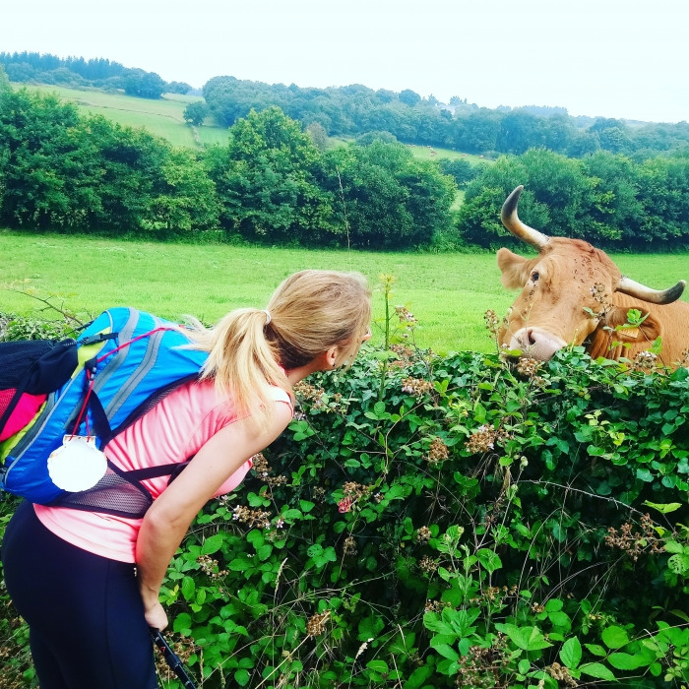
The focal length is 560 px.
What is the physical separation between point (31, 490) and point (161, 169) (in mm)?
39021

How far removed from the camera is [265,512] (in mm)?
3047

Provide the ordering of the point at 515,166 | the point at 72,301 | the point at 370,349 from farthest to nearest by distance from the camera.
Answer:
the point at 515,166
the point at 72,301
the point at 370,349

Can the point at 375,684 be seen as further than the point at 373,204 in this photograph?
No

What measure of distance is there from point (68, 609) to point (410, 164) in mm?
35074

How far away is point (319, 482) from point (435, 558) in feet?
2.61

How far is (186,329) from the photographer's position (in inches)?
84.0

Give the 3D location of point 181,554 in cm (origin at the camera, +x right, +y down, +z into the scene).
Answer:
(-89, 115, 305)

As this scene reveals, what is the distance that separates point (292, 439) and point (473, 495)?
111 cm

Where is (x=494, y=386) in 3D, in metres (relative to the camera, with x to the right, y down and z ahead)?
(0.79, 0.22, 2.94)

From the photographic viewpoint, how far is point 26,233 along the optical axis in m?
31.1

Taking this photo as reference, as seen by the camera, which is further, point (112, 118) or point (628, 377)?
point (112, 118)

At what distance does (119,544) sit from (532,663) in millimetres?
1840

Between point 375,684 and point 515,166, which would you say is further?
point 515,166

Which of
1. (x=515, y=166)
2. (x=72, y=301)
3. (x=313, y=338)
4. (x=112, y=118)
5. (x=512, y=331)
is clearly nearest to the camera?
(x=313, y=338)

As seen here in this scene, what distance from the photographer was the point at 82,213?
33.4m

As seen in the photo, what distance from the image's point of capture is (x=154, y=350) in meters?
1.82

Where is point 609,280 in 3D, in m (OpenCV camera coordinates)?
(2.54, -0.62, 5.34)

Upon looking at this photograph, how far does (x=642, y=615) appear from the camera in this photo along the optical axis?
2615mm

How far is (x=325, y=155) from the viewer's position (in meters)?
37.7

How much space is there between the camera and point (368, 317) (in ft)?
7.20

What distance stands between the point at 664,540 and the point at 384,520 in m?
1.36

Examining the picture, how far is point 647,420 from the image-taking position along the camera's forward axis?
105 inches
